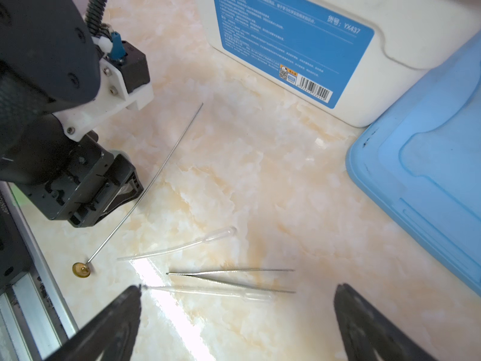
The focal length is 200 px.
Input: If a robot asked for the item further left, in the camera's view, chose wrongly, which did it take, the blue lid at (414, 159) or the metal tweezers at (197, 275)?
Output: The blue lid.
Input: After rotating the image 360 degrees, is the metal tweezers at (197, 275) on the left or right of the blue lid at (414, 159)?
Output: Left.
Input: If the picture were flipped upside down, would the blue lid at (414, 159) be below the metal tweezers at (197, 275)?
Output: Yes.
